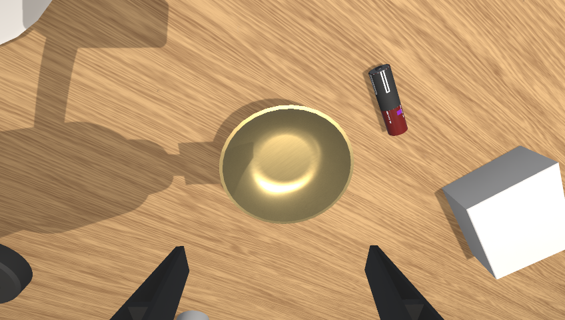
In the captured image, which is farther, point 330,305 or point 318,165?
point 330,305

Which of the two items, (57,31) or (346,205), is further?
(346,205)

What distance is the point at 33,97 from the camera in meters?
0.22

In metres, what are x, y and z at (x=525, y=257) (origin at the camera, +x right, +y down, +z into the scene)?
(0.288, 0.116, 0.300)

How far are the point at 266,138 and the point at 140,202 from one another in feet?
0.51

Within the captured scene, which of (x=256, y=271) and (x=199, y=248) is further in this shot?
(x=256, y=271)

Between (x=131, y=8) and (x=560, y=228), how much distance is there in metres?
0.47

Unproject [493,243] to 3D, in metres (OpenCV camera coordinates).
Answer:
(0.237, 0.093, 0.284)

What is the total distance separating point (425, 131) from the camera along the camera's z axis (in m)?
0.26

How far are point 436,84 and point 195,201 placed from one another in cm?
27.2

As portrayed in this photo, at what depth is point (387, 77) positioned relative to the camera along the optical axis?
215 mm

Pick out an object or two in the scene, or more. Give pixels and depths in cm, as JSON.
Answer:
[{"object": "box", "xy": [511, 211], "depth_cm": 26.4}, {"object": "bowl", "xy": [286, 164], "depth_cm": 26.2}, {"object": "battery", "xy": [388, 99], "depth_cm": 22.4}]

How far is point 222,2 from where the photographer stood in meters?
0.20

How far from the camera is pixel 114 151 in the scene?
0.808 ft

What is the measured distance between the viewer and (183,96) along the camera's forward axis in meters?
0.23

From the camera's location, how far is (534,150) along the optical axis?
0.28 m

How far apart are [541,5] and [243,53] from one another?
25.7 cm

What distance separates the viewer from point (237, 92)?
0.23m
